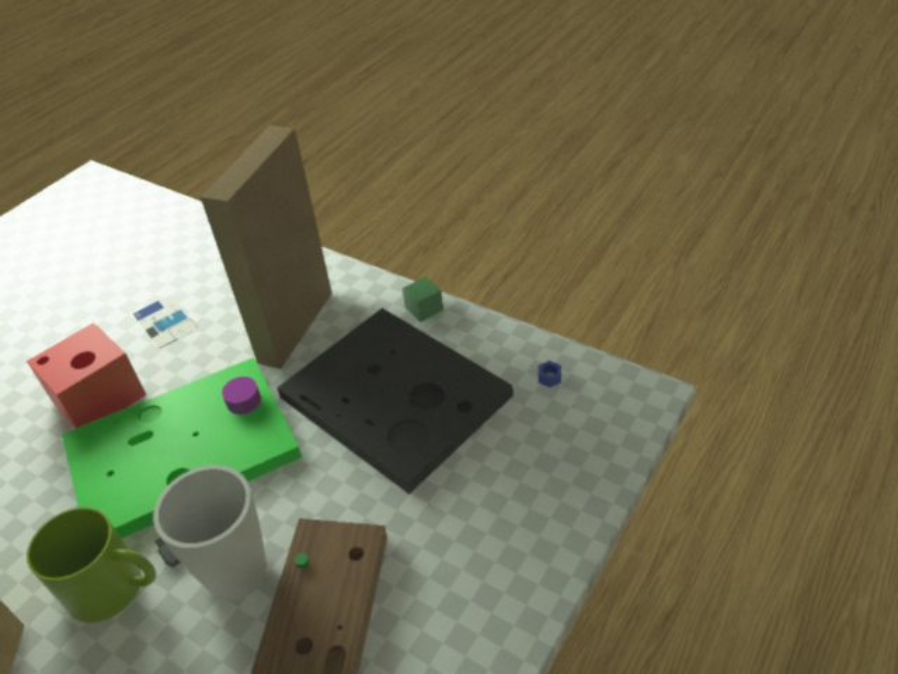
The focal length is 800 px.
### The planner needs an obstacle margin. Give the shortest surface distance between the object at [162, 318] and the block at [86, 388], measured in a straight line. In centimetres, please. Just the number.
4.9

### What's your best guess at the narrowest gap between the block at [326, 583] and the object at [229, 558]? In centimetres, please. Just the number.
2.0

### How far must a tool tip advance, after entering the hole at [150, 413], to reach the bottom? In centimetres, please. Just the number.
0.4

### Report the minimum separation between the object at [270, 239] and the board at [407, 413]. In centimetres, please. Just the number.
3.4

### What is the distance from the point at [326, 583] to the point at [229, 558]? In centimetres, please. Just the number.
9.3

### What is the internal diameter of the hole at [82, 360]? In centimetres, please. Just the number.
2.7

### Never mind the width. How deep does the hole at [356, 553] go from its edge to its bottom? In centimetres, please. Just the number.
1.4

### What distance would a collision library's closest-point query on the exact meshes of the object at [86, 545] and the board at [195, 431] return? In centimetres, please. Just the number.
0.8

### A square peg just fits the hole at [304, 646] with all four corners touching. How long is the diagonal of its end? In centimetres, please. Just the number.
1.5

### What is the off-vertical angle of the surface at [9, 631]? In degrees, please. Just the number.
0

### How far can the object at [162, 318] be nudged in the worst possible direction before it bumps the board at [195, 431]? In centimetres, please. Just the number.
9.6

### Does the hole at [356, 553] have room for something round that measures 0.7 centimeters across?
yes

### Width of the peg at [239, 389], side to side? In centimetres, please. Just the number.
3.9

